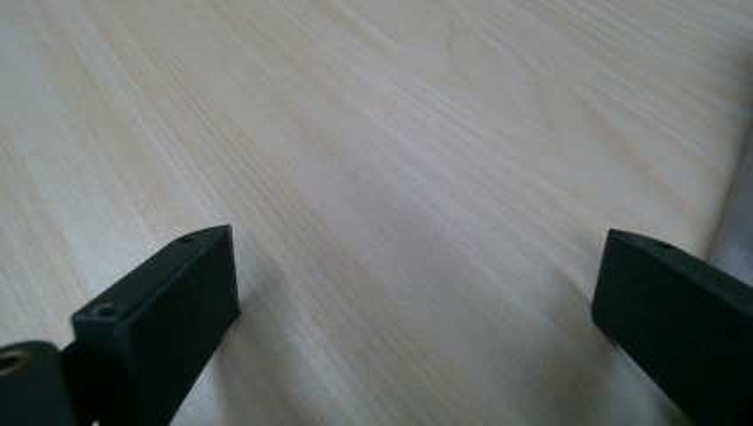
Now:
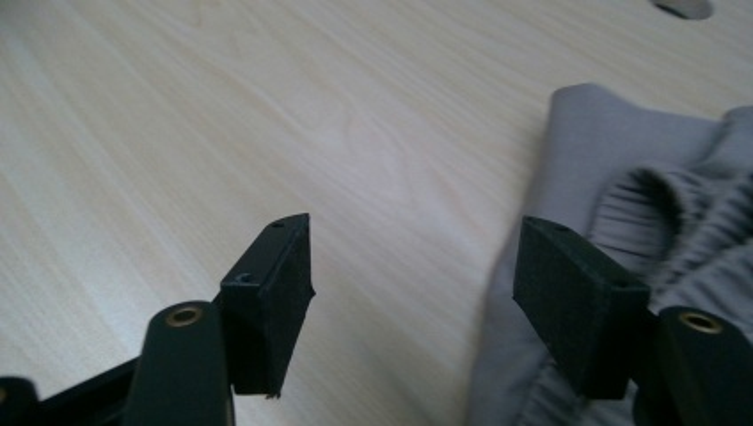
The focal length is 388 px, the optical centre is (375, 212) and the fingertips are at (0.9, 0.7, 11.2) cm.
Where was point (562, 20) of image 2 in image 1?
out of view
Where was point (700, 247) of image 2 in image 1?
out of view
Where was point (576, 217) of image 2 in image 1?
out of view
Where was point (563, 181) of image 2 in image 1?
out of view
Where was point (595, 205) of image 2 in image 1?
out of view
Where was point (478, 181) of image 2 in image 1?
[657, 120]
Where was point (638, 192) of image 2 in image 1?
out of view
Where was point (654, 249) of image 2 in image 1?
out of view
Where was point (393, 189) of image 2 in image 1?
[524, 123]
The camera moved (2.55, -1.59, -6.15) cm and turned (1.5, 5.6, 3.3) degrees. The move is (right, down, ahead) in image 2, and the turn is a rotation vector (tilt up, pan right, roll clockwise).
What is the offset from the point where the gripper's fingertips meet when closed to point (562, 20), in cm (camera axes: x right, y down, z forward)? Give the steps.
Same point in image 1: out of view, so can't triangulate
Depth by eye ≈ 26.8 cm
Right of the camera ≈ 13.0 cm
Down from the camera ≈ -13.5 cm
Offset = (right, down, depth) - fingertips = (13.0, -13.5, 26.8) - (0.9, 0.7, 11.2) = (12.1, -14.2, 15.6) cm
Between the fingers? no
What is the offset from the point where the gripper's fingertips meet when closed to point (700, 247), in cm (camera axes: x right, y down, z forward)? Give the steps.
Same point in image 1: out of view, so can't triangulate
Depth by eye ≈ 9.9 cm
Right of the camera = (x - centre x) * depth / focal length = (700 - 375) * 9.9 / 388 = 8.3 cm
Down from the camera = (y - centre y) * depth / focal length = (247 - 212) * 9.9 / 388 = 0.9 cm
Offset = (right, down, depth) - fingertips = (8.3, 0.9, 9.9) - (0.9, 0.7, 11.2) = (7.4, 0.2, -1.3) cm
Between the fingers? no
